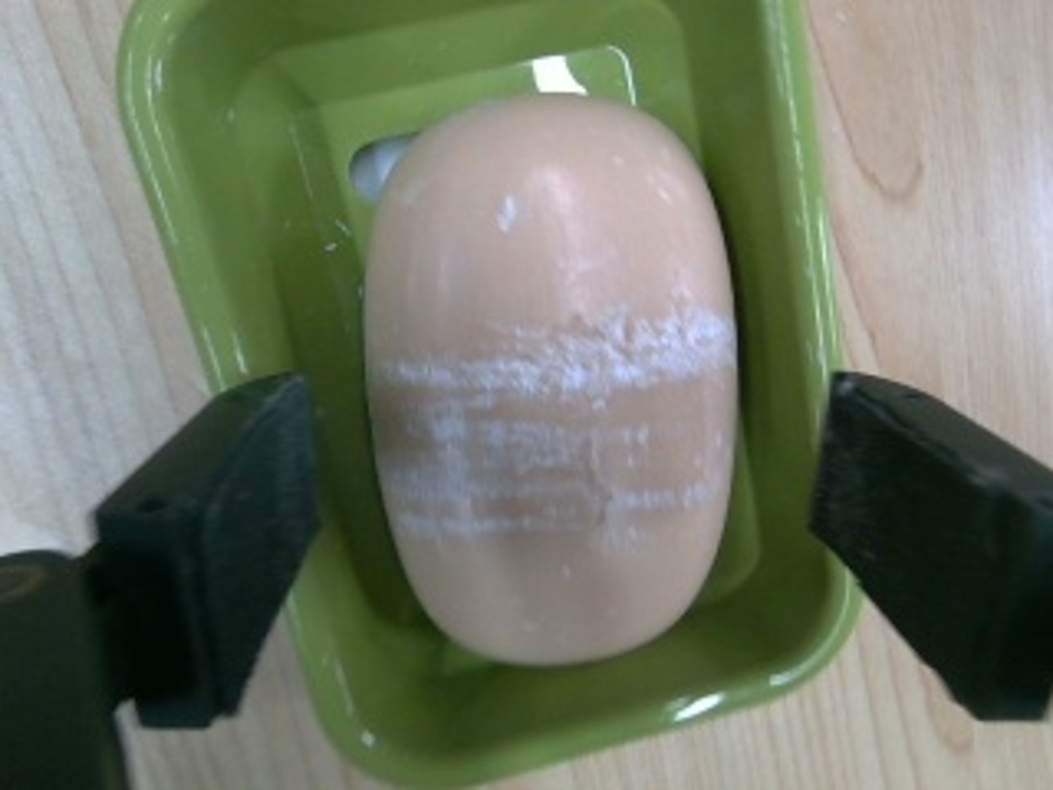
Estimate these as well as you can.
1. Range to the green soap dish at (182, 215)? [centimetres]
around 9.2 centimetres
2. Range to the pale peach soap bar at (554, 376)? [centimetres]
around 8.6 centimetres
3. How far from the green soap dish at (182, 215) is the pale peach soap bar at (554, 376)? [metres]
around 0.053 metres
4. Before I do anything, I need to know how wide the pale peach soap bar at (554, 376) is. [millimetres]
around 53 millimetres
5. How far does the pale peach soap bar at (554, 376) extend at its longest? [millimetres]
around 84 millimetres
